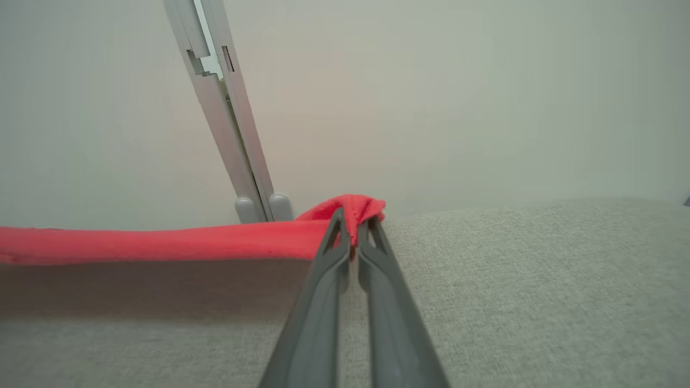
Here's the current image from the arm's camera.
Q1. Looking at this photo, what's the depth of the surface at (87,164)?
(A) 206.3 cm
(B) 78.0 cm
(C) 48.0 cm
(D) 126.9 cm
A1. C

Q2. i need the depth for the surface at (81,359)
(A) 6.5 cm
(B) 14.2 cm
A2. B

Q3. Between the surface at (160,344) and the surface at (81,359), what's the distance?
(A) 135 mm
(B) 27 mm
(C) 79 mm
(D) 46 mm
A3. D

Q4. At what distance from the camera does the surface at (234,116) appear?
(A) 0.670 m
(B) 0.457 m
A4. B

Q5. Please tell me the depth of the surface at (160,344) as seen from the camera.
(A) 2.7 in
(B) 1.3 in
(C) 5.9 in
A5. C

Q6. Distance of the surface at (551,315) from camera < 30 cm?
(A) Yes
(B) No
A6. A

